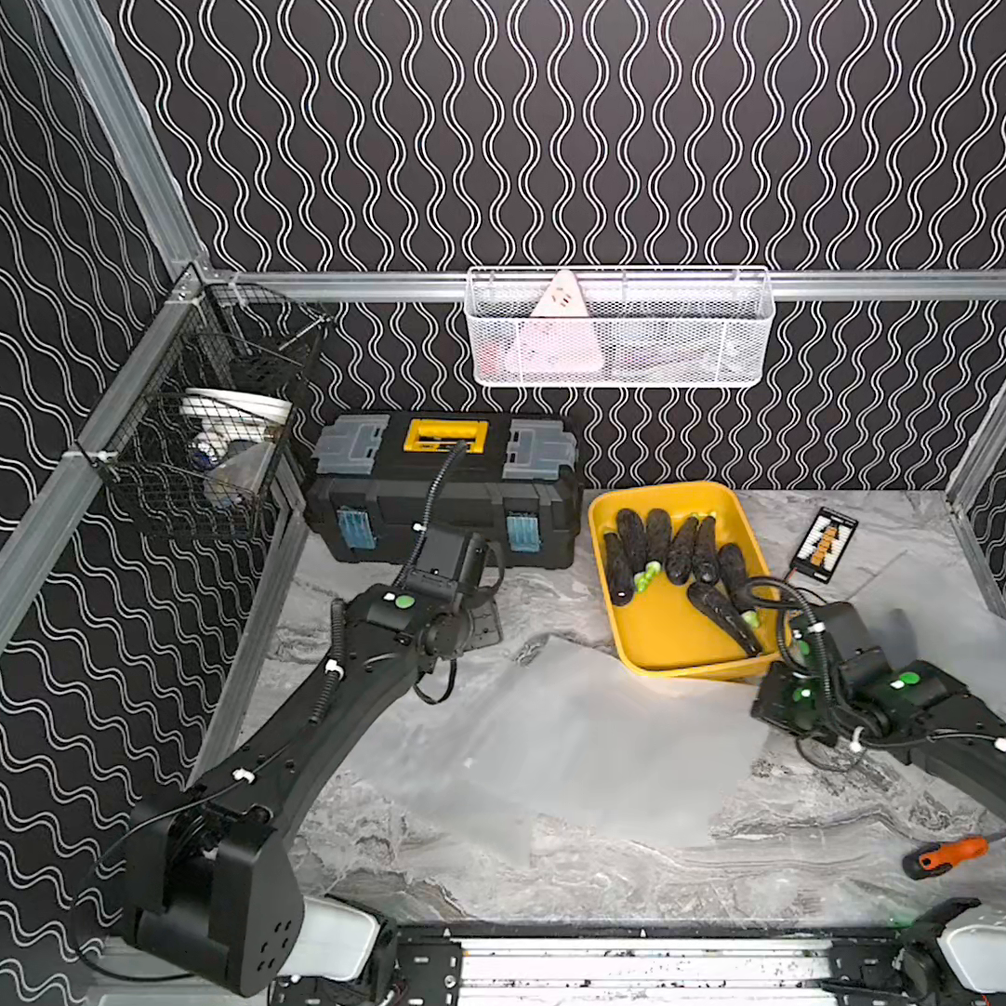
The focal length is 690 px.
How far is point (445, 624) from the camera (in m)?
0.606
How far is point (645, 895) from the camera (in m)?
0.820
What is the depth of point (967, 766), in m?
0.533
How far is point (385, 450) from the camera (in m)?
1.042
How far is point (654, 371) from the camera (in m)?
0.918
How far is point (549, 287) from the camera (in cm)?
89.9
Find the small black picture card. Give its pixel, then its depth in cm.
(824, 547), 113.2 cm
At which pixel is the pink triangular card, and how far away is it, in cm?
(560, 337), 88.0 cm
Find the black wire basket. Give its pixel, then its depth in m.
(196, 455), 0.861 m
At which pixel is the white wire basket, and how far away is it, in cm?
(557, 325), 93.7 cm
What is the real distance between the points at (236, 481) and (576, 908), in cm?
64.5
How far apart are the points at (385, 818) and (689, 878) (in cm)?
38.3
